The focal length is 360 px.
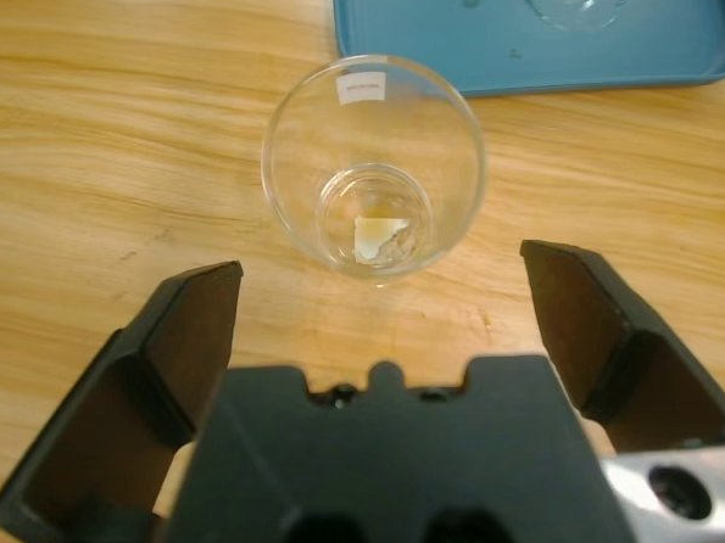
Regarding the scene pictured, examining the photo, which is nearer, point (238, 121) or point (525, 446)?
point (525, 446)

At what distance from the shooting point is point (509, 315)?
7.49 inches

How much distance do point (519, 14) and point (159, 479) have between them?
26.9 cm

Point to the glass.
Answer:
[373, 166]

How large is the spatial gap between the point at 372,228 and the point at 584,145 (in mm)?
128

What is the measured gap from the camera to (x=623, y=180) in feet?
0.649

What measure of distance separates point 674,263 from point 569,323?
157 millimetres

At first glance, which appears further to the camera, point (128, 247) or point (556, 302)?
point (128, 247)

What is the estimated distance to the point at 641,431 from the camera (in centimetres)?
6.8

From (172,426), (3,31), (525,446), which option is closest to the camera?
(525,446)

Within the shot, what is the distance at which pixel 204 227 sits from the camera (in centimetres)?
20.0

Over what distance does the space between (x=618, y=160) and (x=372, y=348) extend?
173 mm

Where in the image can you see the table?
(124, 132)

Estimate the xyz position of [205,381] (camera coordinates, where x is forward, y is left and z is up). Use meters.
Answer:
(0.094, 0.041, -0.029)

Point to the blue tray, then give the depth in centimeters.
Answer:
(661, 45), 20.5 centimeters

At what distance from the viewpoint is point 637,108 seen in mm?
203

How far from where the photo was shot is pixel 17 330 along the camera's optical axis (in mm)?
196

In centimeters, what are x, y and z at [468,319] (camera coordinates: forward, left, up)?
(19.1, -5.7, -2.6)

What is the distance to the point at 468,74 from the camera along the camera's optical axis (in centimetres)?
20.5

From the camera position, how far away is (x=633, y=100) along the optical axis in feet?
0.669
